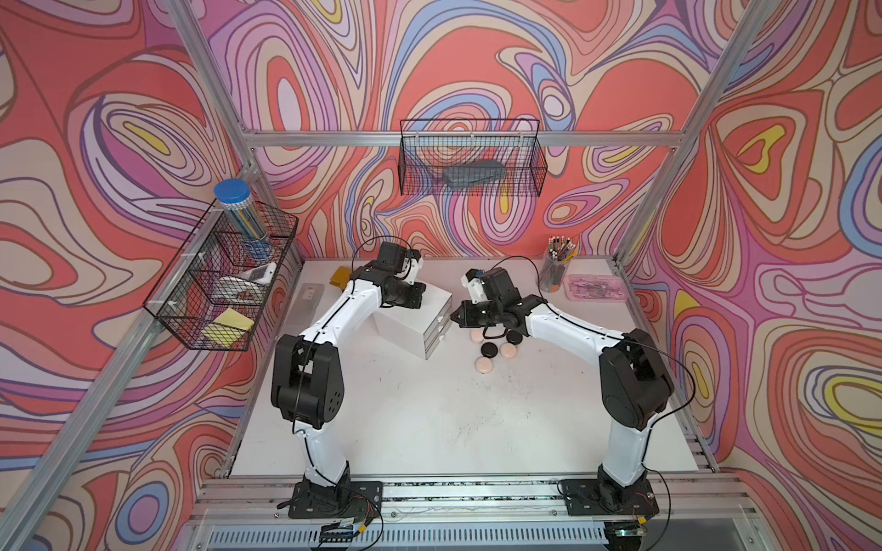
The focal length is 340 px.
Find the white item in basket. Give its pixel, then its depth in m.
(262, 274), 0.743 m
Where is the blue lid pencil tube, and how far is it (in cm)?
(235, 195), 71.0 cm
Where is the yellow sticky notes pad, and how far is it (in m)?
(226, 329), 0.644 m
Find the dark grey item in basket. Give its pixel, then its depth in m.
(489, 170), 0.895 m
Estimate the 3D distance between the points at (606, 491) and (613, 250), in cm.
86.5
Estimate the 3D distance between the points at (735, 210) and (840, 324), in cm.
31.8
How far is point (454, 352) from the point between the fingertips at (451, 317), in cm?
12.9
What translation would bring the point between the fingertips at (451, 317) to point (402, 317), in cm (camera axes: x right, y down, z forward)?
-13.2, -0.3, -1.8
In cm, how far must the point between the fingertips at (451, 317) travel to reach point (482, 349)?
15.1
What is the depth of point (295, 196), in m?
1.062
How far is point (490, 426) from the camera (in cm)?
85.8
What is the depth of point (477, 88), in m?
0.845
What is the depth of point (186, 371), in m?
0.733
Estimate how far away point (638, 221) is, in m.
1.128
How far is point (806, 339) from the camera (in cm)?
62.6
